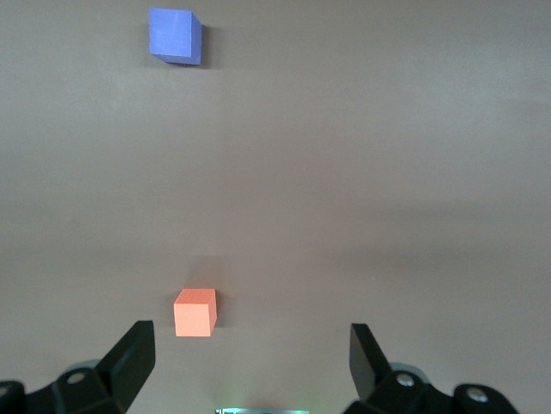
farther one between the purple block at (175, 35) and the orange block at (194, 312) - The orange block
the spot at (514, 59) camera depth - 52.9 centimeters
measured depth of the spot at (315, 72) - 53.5 centimeters
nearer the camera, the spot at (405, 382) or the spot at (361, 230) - The spot at (405, 382)
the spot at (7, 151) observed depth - 56.3 centimeters
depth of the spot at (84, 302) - 62.7 centimeters
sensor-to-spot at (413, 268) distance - 61.0 centimeters
